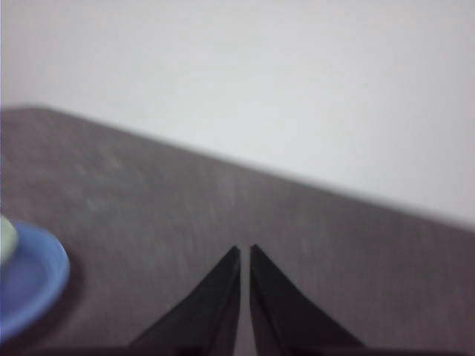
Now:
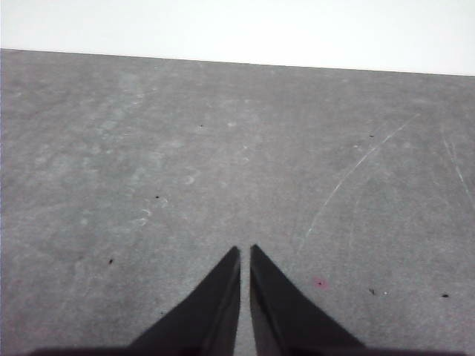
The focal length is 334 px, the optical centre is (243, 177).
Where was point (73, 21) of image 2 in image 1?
[195, 126]
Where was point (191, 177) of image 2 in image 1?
hidden
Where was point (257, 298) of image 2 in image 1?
on the gripper
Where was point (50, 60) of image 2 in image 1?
[168, 151]
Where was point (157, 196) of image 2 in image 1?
hidden
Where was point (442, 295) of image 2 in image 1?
out of view
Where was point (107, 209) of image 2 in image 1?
hidden
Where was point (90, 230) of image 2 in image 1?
hidden
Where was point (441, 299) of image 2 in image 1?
out of view
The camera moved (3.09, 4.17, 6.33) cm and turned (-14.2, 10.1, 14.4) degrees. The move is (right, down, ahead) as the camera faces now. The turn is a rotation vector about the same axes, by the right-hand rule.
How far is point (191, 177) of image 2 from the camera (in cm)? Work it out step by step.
In image 1: hidden, so can't triangulate
Depth by eye ~ 35.1 cm
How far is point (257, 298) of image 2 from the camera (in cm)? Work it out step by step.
In image 1: it moves with the camera, so can't triangulate
Depth by eye ~ 9.6 cm
